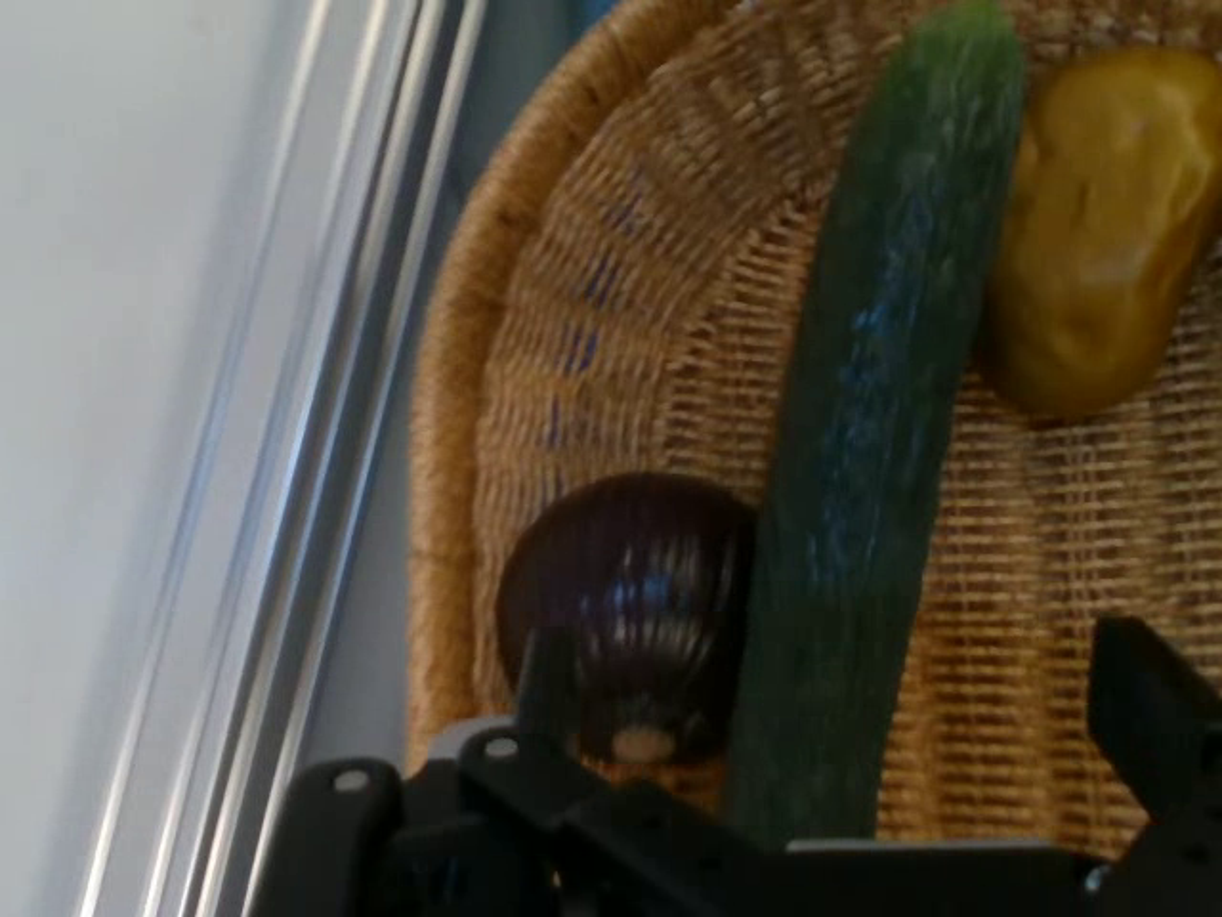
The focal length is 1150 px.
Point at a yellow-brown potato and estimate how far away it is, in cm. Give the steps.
Position in the image: (1108, 232)
Edges: (1069, 420), (1150, 49)
Apparent span = sqrt((1150 - 1069)**2 + (420 - 49)**2) = 380 px
Actual span ~ 9.1 cm
Depth = focal length * actual span / apparent span = 1150 * 9.1 / 380 = 27.5 cm
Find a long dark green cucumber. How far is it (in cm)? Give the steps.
Position in the image: (869, 440)
Edges: (782, 401), (947, 435)
Apparent span = sqrt((947 - 782)**2 + (435 - 401)**2) = 168 px
Actual span ~ 3.8 cm
Depth = focal length * actual span / apparent span = 1150 * 3.8 / 168 = 26.0 cm
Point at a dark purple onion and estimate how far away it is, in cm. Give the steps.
Position in the image: (632, 600)
Edges: (604, 762), (637, 473)
Apparent span = sqrt((637 - 604)**2 + (762 - 473)**2) = 291 px
Actual span ~ 7.3 cm
Depth = focal length * actual span / apparent span = 1150 * 7.3 / 291 = 28.8 cm
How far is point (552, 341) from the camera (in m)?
0.348
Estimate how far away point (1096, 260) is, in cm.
27.4
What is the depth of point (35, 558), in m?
0.450
